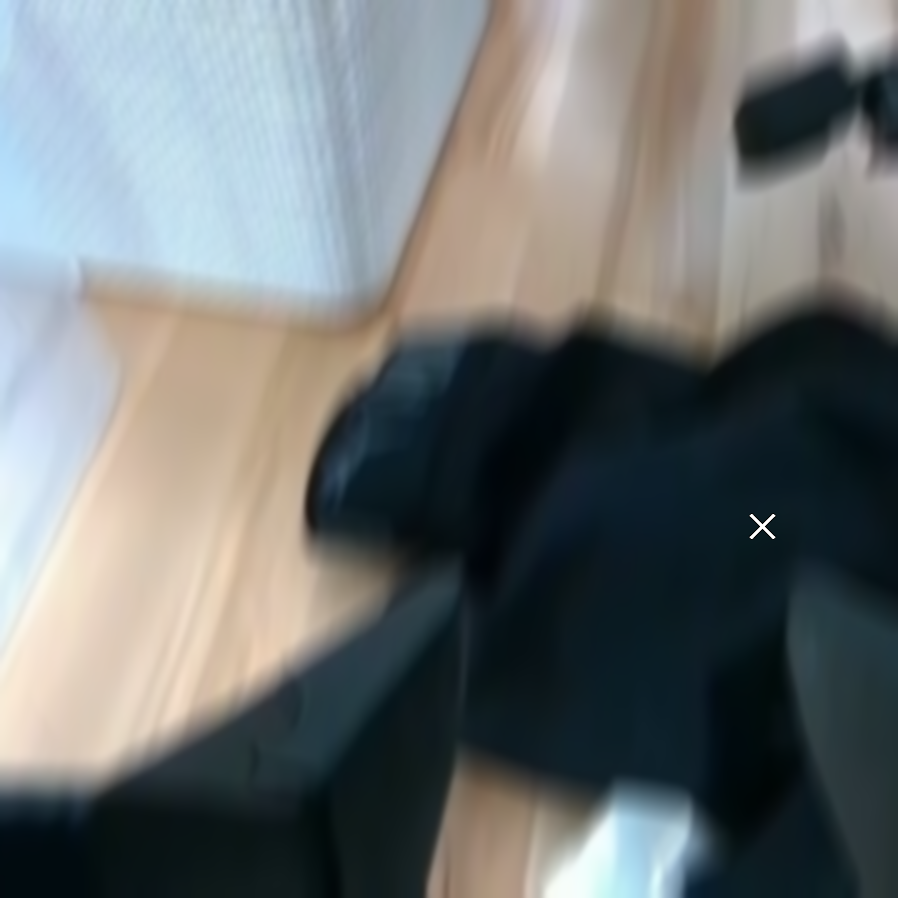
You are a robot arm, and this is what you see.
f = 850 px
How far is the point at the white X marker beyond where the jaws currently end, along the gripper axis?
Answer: 5 inches
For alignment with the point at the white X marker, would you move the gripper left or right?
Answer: right
